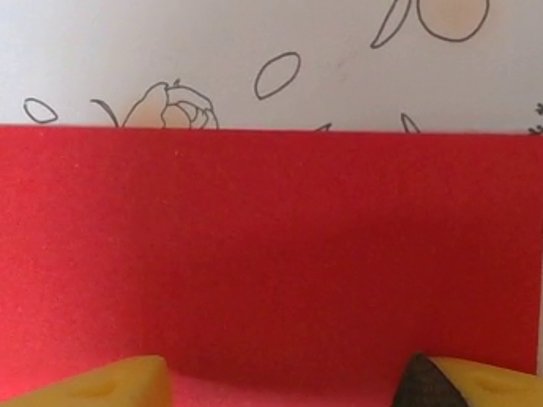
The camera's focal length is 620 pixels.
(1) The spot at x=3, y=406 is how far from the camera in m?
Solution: Approximately 0.077 meters.
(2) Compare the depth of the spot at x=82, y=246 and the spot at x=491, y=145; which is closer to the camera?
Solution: The spot at x=491, y=145.
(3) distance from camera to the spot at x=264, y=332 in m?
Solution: Approximately 0.098 meters.
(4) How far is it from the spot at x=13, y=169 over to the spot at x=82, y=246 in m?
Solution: Approximately 0.017 meters.
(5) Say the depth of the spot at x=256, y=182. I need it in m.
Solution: Approximately 0.092 meters.
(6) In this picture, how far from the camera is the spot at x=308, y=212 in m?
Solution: Approximately 0.091 meters.
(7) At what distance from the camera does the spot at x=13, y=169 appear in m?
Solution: Approximately 0.103 meters.
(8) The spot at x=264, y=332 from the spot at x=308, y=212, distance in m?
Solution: Approximately 0.021 meters.
